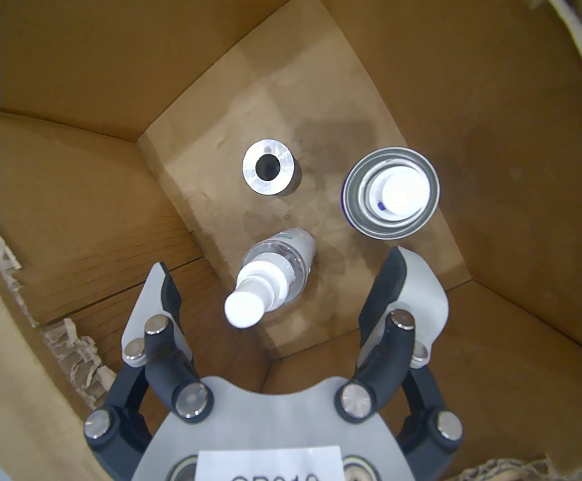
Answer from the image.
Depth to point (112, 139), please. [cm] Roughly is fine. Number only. 20
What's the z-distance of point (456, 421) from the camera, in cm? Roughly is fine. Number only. 6
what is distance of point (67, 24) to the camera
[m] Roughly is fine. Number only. 0.11
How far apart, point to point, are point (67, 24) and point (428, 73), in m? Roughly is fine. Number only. 0.20
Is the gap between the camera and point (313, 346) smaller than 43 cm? yes
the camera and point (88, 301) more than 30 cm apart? no
